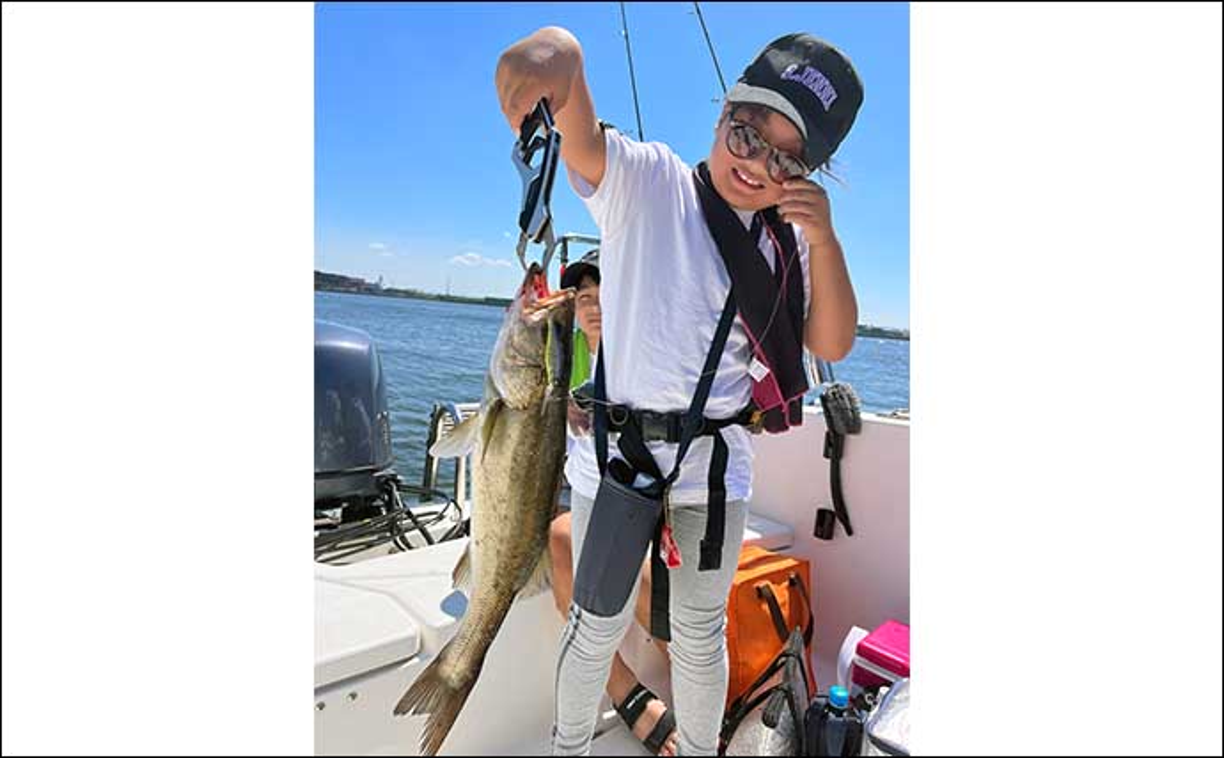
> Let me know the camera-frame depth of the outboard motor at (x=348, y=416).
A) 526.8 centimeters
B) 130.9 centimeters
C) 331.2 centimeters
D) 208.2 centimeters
D)
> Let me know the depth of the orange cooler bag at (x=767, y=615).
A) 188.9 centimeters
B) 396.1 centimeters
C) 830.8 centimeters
A)
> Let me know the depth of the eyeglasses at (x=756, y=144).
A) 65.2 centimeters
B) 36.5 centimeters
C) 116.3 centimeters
C)
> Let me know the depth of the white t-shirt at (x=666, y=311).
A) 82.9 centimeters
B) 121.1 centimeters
B)
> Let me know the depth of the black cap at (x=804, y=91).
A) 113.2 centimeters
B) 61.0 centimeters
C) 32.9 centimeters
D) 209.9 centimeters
A)
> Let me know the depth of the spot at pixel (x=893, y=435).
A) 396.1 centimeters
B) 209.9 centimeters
B)
